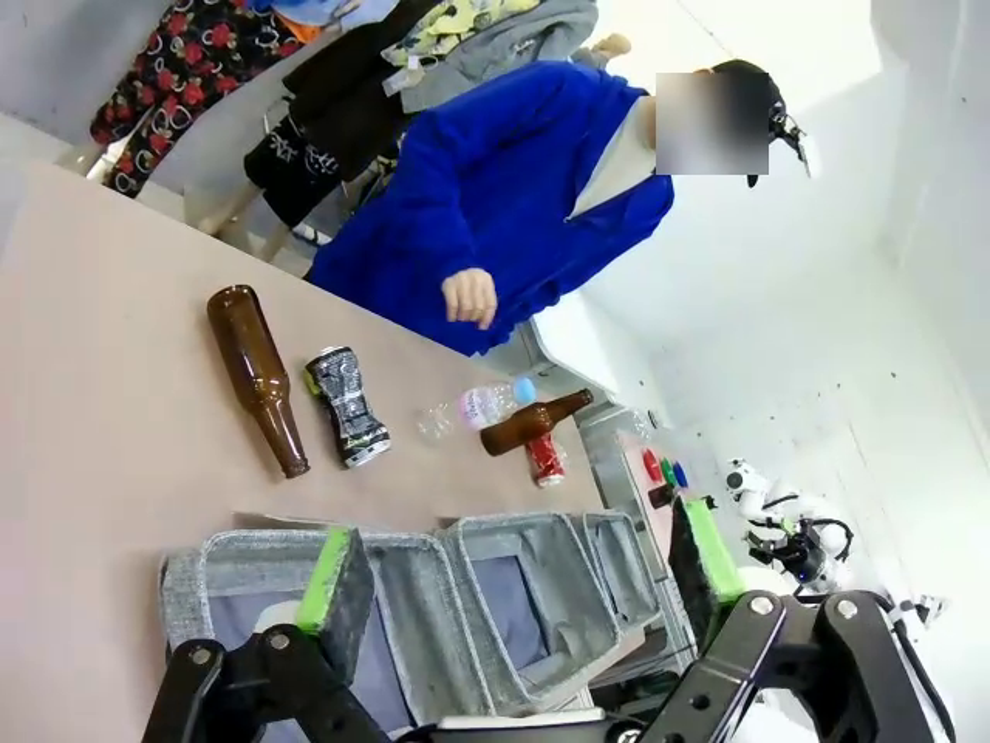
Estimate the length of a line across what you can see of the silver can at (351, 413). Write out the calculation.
Physical span ~ 12.6 cm
Edge pixels: (324, 352), (371, 458)
Apparent span = sqrt((371 - 324)**2 + (458 - 352)**2) = 116 px
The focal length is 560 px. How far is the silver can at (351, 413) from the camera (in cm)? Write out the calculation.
Distance from the camera = focal length * physical span / apparent span = 560 * 12.6 / 116 = 60.8 cm
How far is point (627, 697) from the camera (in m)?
2.208
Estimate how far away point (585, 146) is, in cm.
87.0
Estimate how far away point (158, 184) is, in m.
1.636
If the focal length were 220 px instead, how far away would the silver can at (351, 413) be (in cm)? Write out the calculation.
Distance from the camera = focal length * physical span / apparent span = 220 * 12.6 / 116 = 23.9 cm
